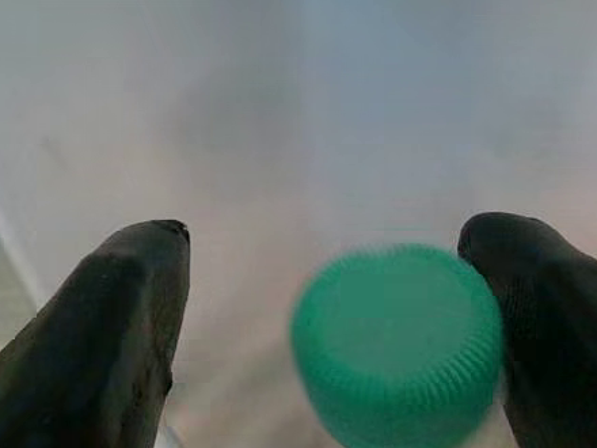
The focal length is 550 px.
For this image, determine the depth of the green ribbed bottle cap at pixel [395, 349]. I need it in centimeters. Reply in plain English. Measured from the camera, the green ribbed bottle cap at pixel [395, 349] is 7.9 centimeters away.
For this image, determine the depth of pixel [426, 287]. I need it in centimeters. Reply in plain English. Measured from the camera, pixel [426, 287] is 8.3 centimeters away.
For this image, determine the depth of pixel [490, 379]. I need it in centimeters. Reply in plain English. Measured from the camera, pixel [490, 379] is 7.8 centimeters away.
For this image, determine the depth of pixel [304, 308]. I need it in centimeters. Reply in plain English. Measured from the camera, pixel [304, 308] is 8.7 centimeters away.
